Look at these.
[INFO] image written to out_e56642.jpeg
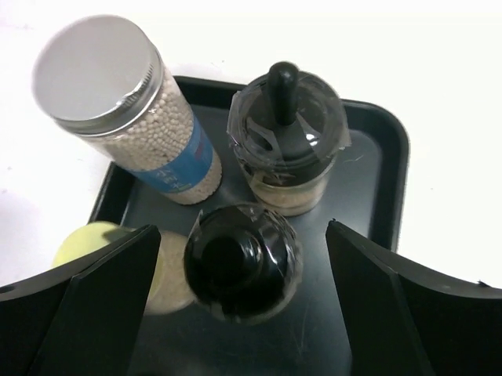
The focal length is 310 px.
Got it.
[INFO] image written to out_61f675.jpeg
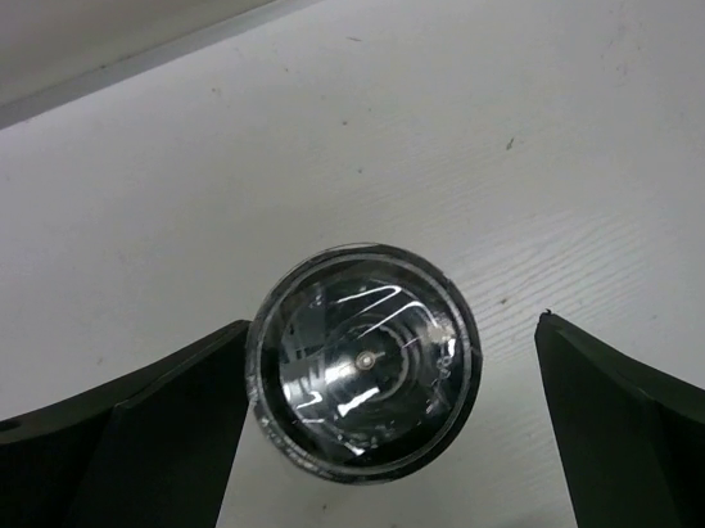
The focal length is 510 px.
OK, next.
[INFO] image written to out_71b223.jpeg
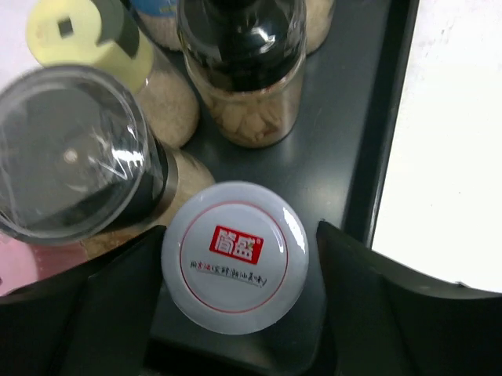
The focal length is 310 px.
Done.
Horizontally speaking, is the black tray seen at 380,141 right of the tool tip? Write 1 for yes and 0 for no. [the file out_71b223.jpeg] 1
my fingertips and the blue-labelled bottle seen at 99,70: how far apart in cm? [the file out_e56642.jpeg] 9.6
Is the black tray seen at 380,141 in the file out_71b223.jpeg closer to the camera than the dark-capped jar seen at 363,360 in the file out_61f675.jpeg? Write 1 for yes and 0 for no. 0
